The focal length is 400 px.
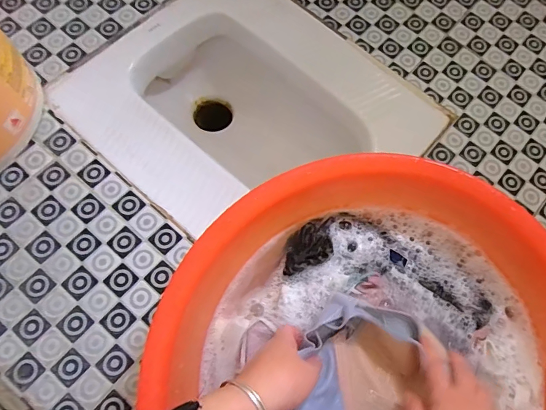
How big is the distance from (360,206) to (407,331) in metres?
0.162

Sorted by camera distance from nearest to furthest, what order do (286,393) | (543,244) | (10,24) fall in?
(286,393) → (543,244) → (10,24)

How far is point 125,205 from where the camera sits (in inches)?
22.95

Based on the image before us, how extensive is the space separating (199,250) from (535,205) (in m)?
0.479

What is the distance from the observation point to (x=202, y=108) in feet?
2.651

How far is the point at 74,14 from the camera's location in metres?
0.718

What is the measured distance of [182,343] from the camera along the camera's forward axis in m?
0.413

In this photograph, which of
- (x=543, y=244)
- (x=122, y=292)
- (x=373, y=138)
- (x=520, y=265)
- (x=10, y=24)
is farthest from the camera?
(x=10, y=24)

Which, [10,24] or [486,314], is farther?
[10,24]

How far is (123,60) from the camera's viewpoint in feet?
2.227

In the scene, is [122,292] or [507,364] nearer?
[507,364]

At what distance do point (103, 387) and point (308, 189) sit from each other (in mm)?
338

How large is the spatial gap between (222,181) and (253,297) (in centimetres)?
19.3

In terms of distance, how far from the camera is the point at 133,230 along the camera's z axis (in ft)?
1.868

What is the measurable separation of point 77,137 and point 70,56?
15.0 cm

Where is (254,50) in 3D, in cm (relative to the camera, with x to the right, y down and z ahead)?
(-2.8, -28.1, 74.7)

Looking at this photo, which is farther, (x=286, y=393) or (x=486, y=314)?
(x=486, y=314)

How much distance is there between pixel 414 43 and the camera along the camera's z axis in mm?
652

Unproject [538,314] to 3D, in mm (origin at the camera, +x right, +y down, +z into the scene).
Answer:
(315, 130, 431)

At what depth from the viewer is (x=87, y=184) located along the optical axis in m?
0.599

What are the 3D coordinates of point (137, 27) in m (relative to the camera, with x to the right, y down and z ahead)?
(-0.219, -0.297, 0.718)

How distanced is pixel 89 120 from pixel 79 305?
0.267 m

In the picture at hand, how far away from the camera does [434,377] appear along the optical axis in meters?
0.388
